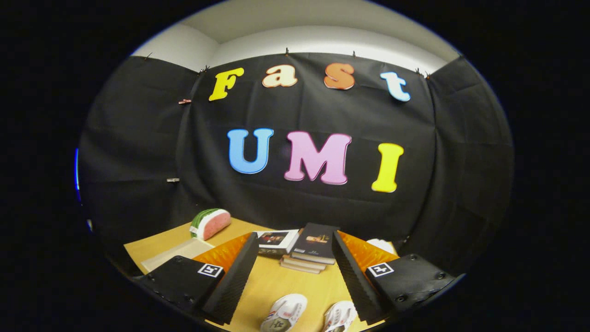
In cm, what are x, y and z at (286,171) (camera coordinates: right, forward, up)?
(-7.0, 86.1, 0.3)

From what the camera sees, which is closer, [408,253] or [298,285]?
[298,285]

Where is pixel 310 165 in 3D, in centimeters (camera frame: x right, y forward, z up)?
(6.2, 83.5, 3.8)

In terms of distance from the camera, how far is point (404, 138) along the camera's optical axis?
0.713 metres

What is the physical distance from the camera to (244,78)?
33.13 inches

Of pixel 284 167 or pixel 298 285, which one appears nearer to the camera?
pixel 298 285

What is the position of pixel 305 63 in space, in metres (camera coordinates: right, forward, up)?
(0.044, 0.753, 0.823)

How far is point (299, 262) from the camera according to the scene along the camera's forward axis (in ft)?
1.519

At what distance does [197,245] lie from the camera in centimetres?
35.1

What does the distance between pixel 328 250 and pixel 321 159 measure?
0.534m

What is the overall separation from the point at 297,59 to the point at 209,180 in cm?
114.4

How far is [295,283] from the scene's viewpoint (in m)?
0.390

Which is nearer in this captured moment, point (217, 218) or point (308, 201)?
point (217, 218)

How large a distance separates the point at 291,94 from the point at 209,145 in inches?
26.71

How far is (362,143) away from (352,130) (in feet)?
0.336

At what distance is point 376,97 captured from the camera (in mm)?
710

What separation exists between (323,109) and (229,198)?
86.0 cm

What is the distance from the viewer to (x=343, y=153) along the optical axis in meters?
0.796

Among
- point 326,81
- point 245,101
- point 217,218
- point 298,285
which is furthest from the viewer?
point 245,101

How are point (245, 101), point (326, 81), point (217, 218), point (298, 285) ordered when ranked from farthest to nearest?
1. point (245, 101)
2. point (326, 81)
3. point (217, 218)
4. point (298, 285)

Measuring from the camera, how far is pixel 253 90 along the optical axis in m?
0.842

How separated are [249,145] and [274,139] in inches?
6.71

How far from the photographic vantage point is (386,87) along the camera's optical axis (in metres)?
0.679
